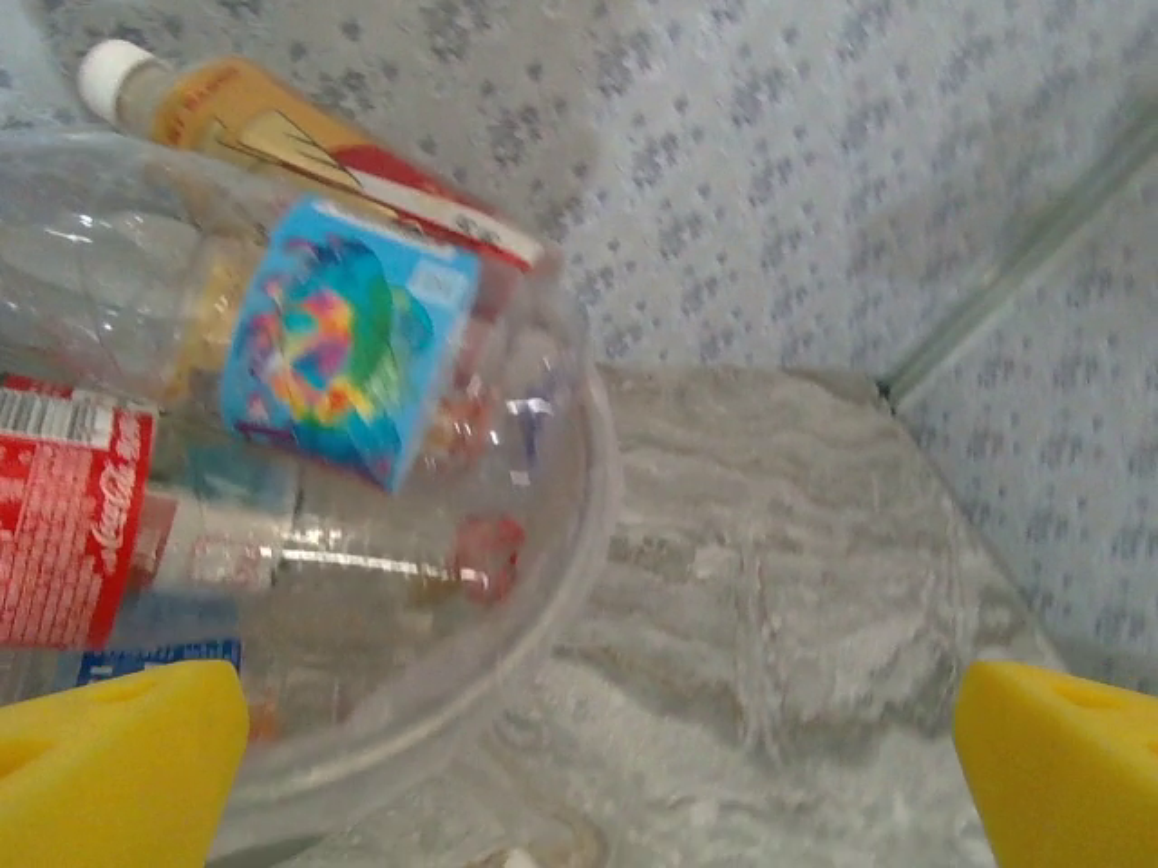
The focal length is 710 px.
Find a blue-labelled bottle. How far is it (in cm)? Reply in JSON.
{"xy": [353, 344], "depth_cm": 17.4}
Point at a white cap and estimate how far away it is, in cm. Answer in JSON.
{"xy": [114, 78], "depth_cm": 25.0}
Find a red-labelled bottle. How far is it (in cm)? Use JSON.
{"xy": [64, 543], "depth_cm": 15.6}
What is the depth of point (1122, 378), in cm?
71.2
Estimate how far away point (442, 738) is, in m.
0.186
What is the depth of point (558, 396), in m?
0.204
